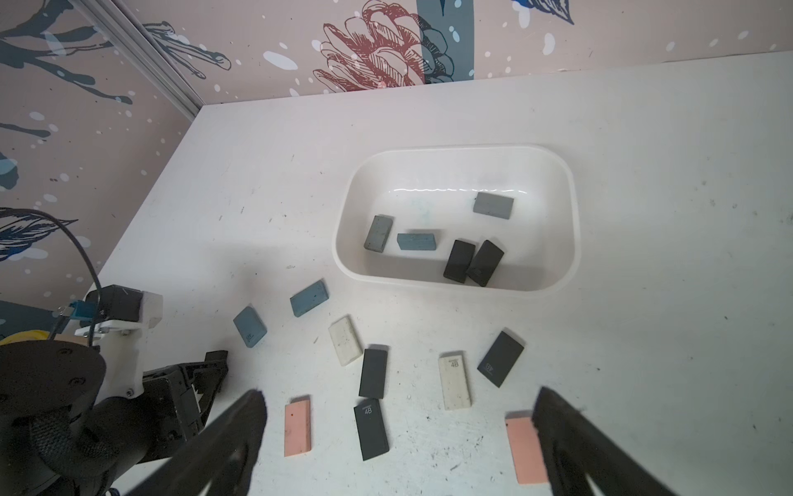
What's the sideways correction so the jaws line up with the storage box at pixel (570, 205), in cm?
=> 16.6 cm to the right.
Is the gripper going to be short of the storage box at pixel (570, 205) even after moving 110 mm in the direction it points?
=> Yes.
